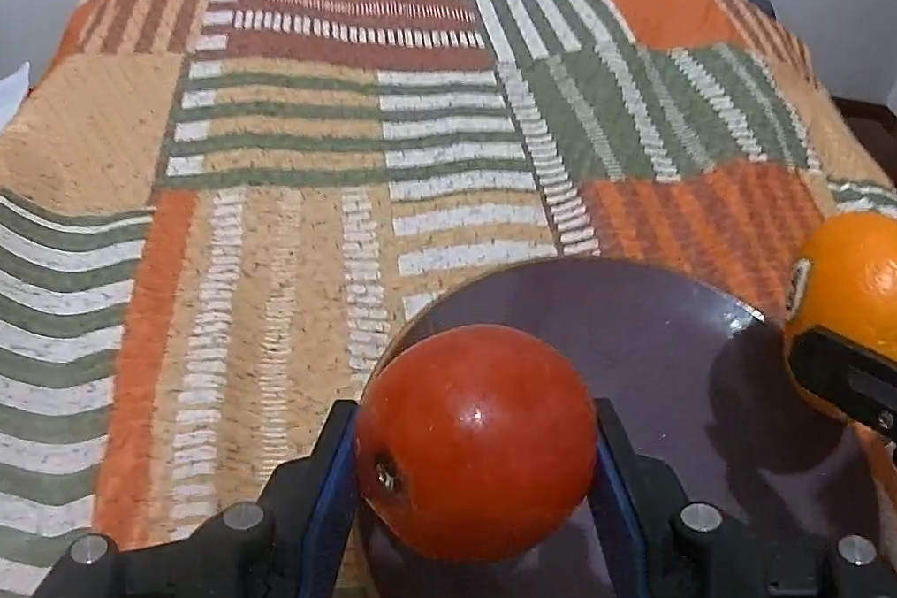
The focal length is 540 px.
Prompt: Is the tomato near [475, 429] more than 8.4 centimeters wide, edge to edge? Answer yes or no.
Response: No

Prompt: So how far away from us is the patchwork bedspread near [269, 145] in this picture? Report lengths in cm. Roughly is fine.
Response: About 27 centimeters.

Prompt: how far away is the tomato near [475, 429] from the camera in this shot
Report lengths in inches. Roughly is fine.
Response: Its depth is about 3 inches.

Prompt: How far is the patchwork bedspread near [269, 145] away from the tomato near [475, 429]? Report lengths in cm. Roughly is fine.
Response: The distance is about 23 centimeters.

